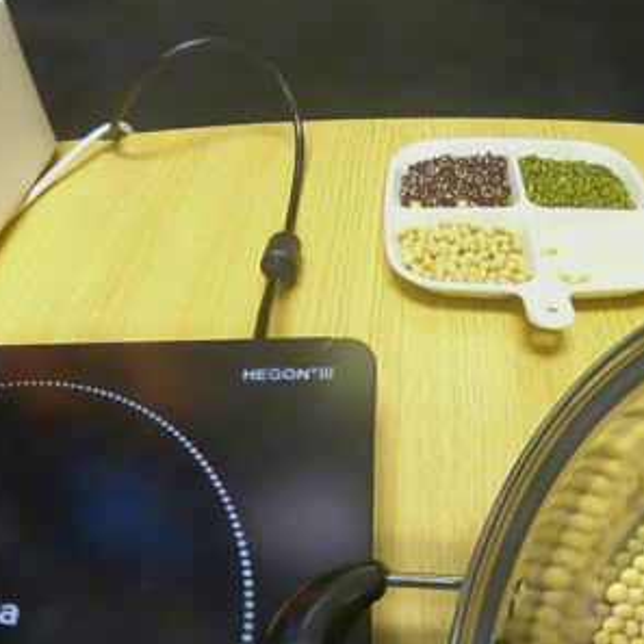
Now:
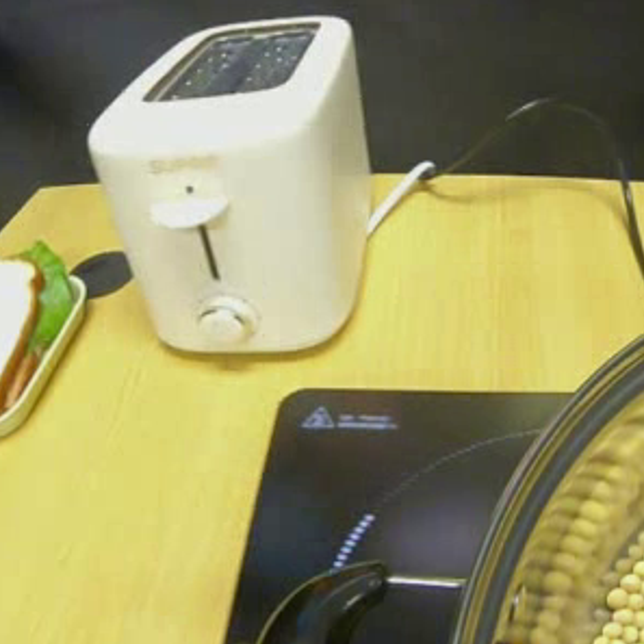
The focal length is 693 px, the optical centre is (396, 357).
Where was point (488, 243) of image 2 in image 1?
[140, 200]
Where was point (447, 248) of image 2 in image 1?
[97, 208]
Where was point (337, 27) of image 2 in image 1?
out of view
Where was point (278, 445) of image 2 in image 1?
out of view
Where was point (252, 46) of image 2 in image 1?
out of view
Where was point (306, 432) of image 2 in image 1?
out of view
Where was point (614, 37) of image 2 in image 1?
out of view
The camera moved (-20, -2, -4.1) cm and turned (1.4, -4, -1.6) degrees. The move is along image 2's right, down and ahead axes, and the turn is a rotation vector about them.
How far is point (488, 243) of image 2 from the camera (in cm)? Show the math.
Match in image 1: (140, 200)
Lens distortion: too large to triangulate
Depth by eye ≈ 47.7 cm
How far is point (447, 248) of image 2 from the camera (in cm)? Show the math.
Match in image 1: (97, 208)
Lens distortion: too large to triangulate
Depth by eye ≈ 47.4 cm
